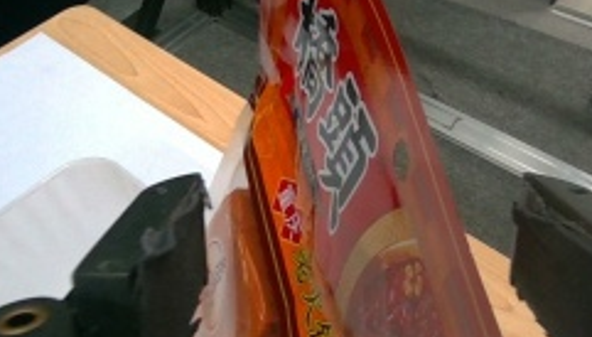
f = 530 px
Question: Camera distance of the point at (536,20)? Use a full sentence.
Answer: The distance from the camera to the point at (536,20) is 1.48 m.

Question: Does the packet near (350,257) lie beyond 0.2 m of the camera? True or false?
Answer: False.

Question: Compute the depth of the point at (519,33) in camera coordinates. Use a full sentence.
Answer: The distance between the lens and the point at (519,33) is 1.45 m.

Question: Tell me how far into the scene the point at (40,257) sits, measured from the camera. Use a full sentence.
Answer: Seen from the camera, the point at (40,257) lies at a depth of 0.31 m.

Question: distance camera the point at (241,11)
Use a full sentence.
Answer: In this image, the depth of the point at (241,11) is roughly 1.60 m.

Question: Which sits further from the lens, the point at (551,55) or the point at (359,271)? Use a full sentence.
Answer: Of the point at (359,271) and the point at (551,55), the more distant from the viewpoint is the point at (551,55).

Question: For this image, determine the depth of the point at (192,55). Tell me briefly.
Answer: The point at (192,55) sits 1.51 m from the camera.

